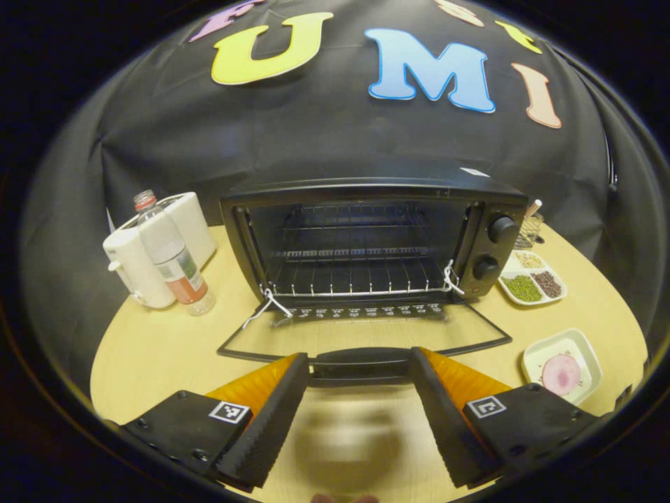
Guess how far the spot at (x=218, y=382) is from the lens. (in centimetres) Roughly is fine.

I'd estimate 21 centimetres.

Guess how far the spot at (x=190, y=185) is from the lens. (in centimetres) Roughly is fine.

I'd estimate 53 centimetres.

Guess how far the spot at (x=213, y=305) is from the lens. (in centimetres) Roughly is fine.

I'd estimate 34 centimetres.

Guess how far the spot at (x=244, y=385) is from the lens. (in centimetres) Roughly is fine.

I'd estimate 9 centimetres.

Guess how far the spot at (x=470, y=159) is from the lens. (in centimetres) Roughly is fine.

I'd estimate 46 centimetres.

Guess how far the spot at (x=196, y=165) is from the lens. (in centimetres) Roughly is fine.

I'd estimate 50 centimetres.

